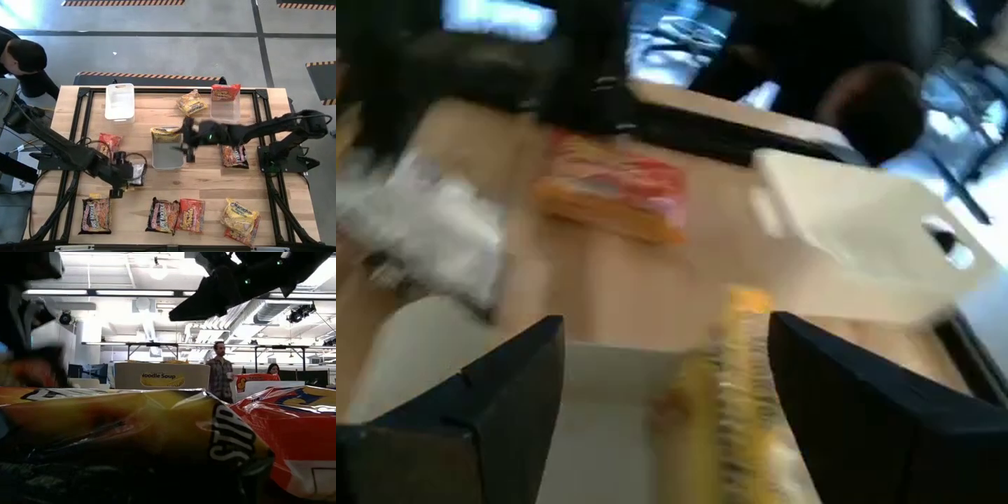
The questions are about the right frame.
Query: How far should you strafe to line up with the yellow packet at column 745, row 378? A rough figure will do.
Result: Estimate: 0.04 meters to the right.
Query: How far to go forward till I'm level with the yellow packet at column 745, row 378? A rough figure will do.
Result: Approximately 0.07 meters.
